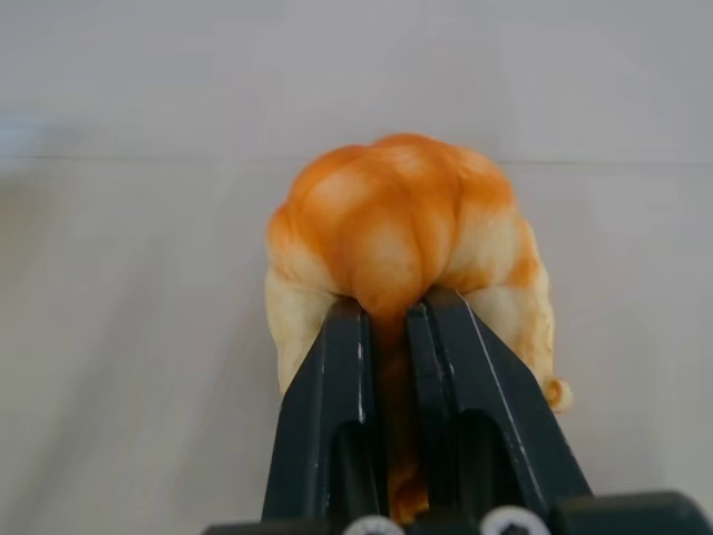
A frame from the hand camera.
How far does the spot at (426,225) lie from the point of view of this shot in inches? 3.2
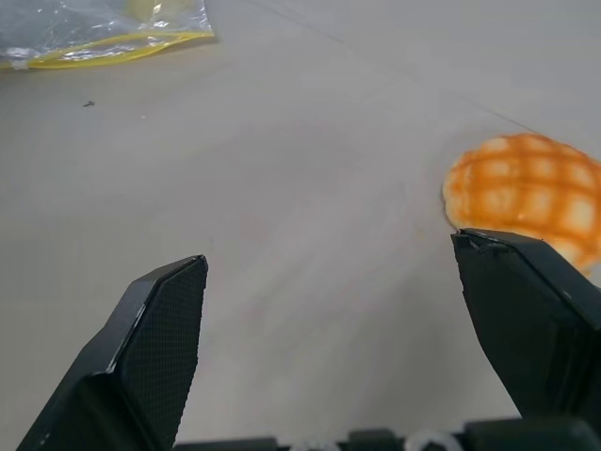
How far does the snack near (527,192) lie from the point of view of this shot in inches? 7.2
